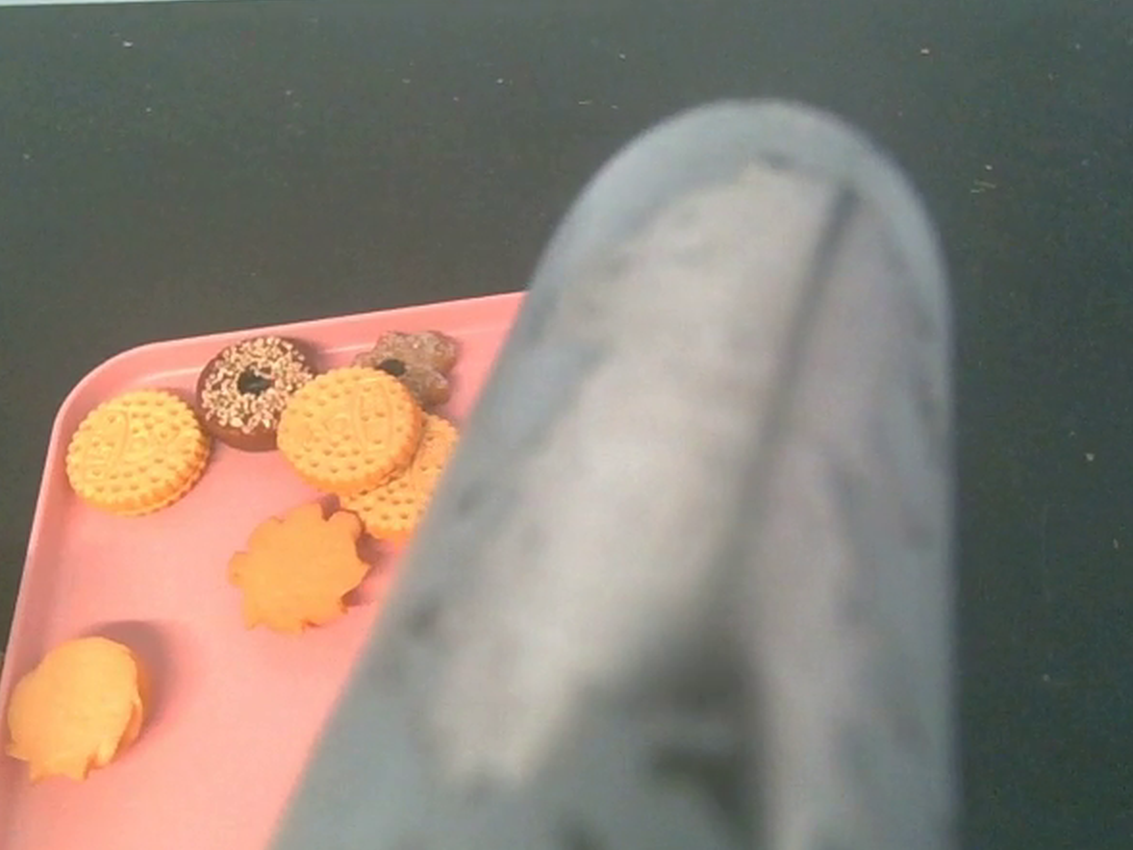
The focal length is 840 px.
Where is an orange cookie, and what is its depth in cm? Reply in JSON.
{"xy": [301, 570], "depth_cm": 25.9}
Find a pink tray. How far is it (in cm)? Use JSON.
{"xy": [147, 839], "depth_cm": 22.8}
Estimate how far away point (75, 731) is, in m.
0.233
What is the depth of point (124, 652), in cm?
24.2
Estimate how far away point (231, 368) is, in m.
0.300
